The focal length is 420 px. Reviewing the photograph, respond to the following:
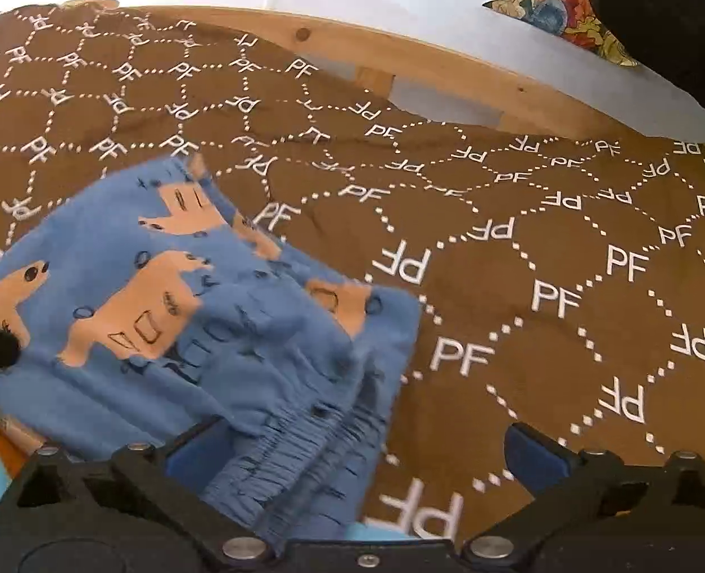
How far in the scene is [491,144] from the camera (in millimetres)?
437

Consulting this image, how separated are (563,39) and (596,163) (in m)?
0.245

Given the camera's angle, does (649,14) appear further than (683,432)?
Yes

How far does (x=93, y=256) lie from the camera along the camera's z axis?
0.188 meters

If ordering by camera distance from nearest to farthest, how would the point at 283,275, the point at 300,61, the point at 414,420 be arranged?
1. the point at 414,420
2. the point at 283,275
3. the point at 300,61

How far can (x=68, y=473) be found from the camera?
0.210 ft

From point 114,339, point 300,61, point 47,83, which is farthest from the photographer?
point 300,61

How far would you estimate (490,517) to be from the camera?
0.456ft

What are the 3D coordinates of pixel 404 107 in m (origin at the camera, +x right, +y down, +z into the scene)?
(0.066, -0.234, 0.514)

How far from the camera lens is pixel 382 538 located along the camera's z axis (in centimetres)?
12.7

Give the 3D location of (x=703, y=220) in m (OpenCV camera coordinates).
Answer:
(0.297, -0.066, 0.267)

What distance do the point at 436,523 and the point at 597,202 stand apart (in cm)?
28.5

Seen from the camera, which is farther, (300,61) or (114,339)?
(300,61)

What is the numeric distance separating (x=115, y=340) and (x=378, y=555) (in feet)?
0.521

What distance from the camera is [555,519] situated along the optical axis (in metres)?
0.057

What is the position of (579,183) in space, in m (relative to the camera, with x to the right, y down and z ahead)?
(0.204, -0.098, 0.337)

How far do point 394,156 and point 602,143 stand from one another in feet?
0.782

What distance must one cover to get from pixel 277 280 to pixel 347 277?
0.224 ft

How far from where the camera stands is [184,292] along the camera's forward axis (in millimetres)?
183

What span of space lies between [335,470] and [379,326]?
97 millimetres

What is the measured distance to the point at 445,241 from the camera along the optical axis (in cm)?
28.1

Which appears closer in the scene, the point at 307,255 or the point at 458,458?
the point at 458,458

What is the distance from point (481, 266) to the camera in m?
0.262
